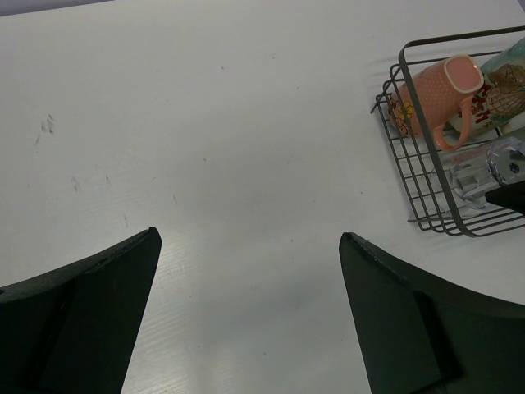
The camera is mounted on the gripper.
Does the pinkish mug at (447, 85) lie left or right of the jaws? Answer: right
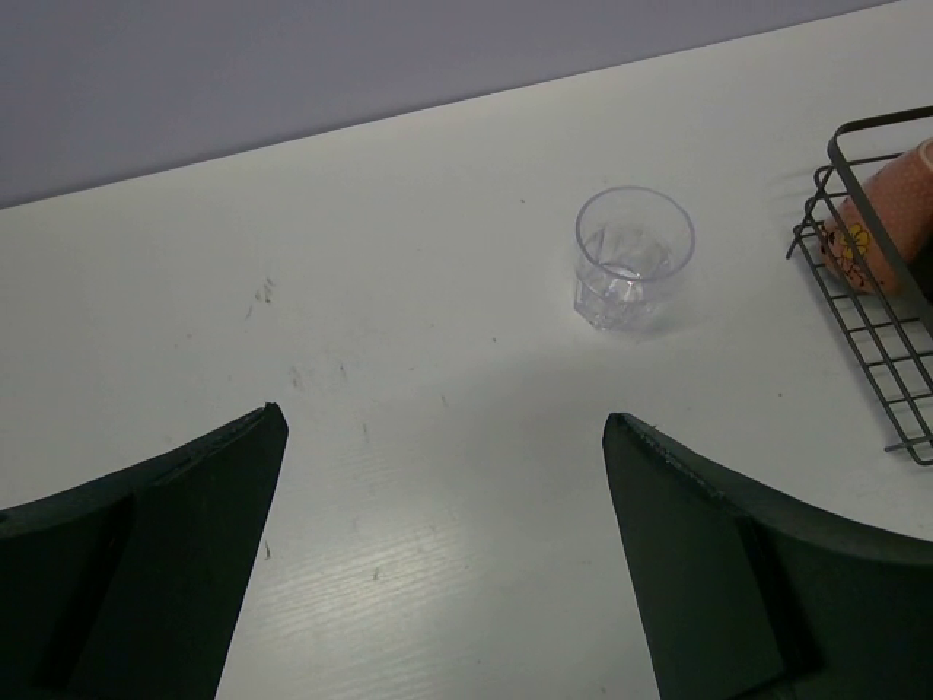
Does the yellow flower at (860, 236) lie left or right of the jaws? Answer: right
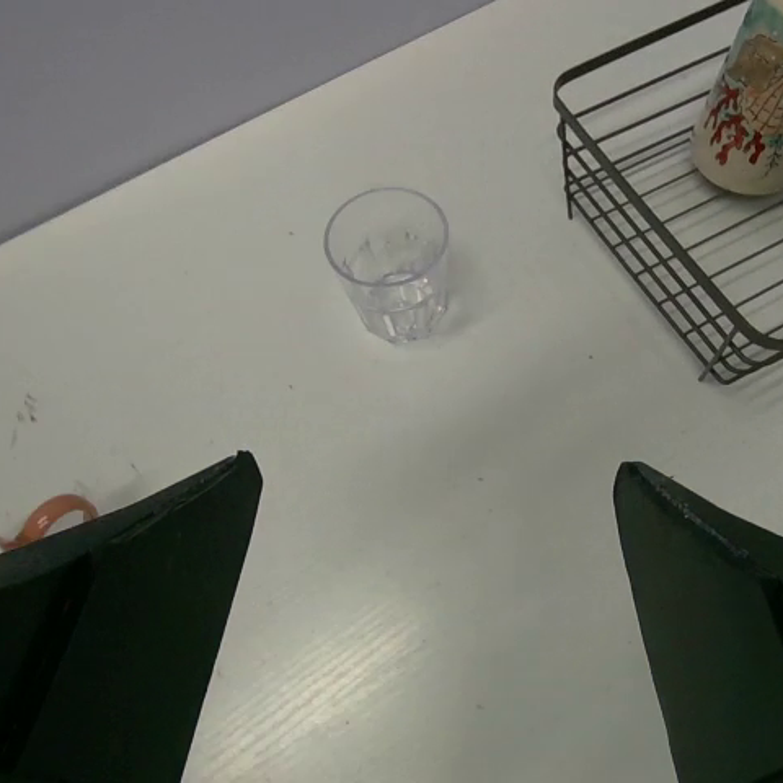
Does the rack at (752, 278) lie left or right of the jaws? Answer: right
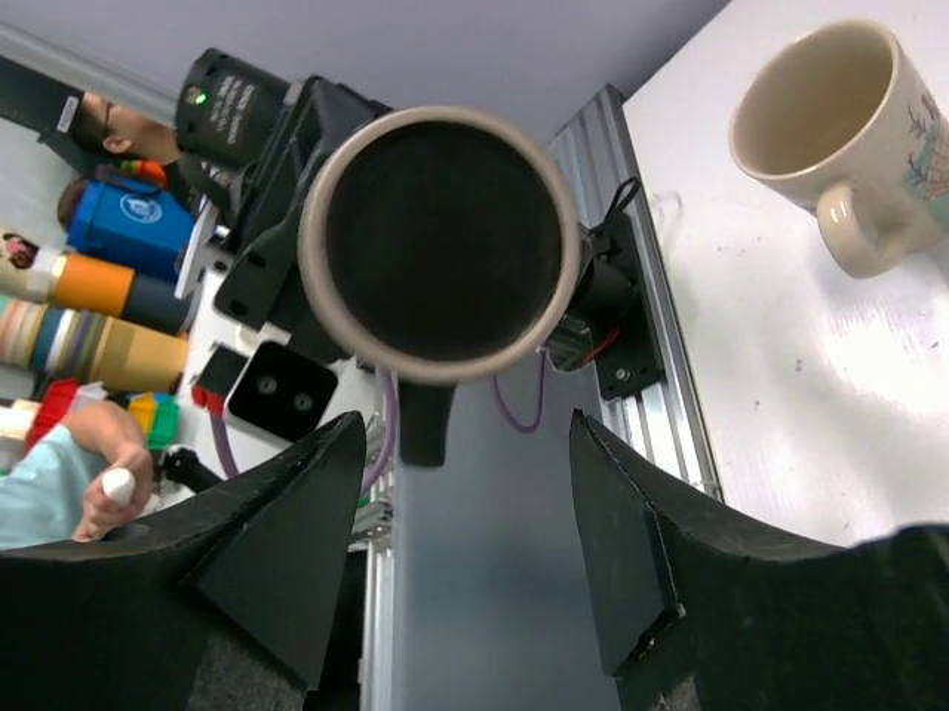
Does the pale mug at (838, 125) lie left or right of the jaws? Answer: right
